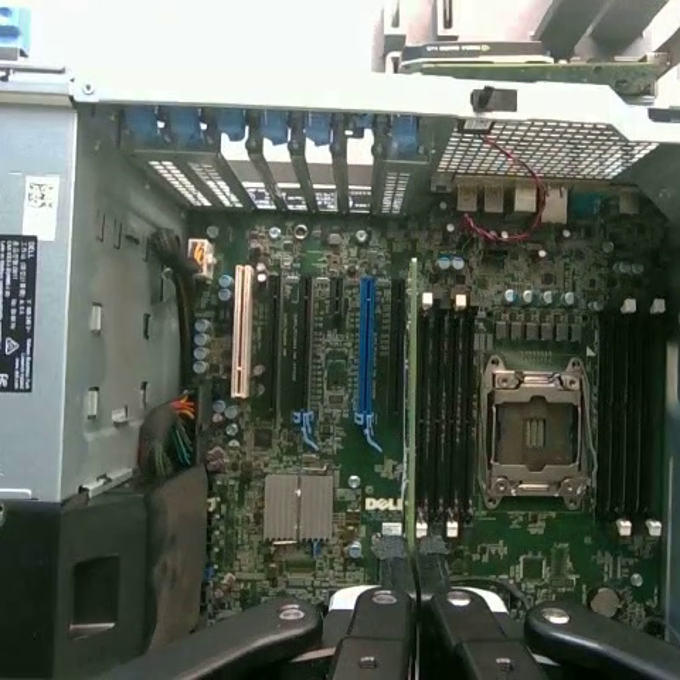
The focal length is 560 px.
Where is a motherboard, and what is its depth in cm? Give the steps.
Position in the image: (488, 452)
Edge pixels: (200, 407), (656, 407)
Size in pixels = 656 - 200 = 456 px
Real size: about 30.7 cm
Depth = focal length * real size / size in pixels = 560 * 30.7 / 456 = 37.7 cm
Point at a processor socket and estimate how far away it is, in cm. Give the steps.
Position in the image: (531, 410)
Edge pixels: (533, 495), (535, 371)
Size in pixels = sqrt((535 - 533)^2 + (495 - 371)^2) = 124 px
Real size: about 8.4 cm
Depth = focal length * real size / size in pixels = 560 * 8.4 / 124 = 37.9 cm
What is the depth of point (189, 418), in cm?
34.6
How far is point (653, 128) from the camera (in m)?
0.250
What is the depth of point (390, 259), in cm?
37.9
